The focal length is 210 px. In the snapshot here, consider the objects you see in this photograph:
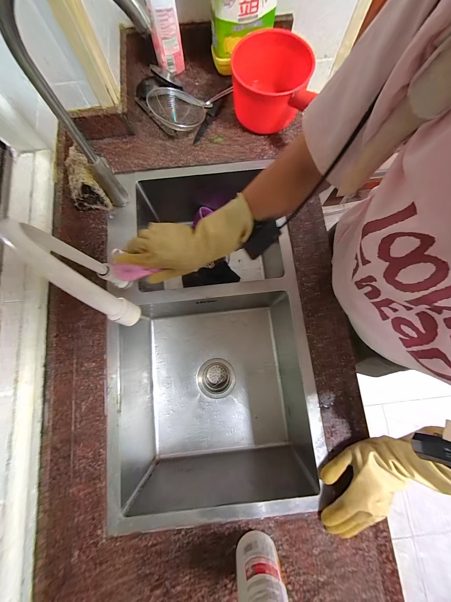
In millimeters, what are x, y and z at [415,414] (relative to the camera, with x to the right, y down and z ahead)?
(996, 596, 1120)

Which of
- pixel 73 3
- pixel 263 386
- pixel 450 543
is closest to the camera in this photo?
pixel 73 3

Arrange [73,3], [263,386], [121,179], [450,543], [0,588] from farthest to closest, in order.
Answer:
[450,543] → [263,386] → [121,179] → [73,3] → [0,588]

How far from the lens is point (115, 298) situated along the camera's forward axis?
0.203m

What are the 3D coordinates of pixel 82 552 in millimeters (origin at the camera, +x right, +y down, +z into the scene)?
(-255, 446, 380)

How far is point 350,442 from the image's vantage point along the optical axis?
0.409 m

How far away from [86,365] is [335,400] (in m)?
0.508

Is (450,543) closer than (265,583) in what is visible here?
No

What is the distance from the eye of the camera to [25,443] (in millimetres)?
337

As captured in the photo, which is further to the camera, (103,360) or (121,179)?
(121,179)

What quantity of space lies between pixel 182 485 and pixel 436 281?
57.1 cm

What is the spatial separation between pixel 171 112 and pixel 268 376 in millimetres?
763

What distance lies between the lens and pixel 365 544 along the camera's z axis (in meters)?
0.380

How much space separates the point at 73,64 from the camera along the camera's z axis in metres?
0.414

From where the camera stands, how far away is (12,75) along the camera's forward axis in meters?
0.365

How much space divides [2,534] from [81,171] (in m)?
0.605

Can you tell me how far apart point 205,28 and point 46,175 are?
0.546 m

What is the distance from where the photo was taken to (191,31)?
53.9 centimetres

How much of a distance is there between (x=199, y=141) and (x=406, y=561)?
1970 millimetres

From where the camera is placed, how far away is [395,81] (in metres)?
0.146

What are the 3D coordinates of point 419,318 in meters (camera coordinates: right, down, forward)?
(0.196, 0.018, 0.215)

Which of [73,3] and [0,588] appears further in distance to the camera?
[73,3]

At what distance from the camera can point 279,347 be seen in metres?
0.631
